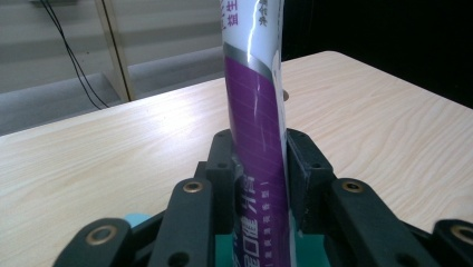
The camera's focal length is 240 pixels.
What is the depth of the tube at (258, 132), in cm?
8.6
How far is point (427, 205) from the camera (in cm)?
23.6
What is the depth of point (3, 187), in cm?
22.6
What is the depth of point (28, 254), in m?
0.18
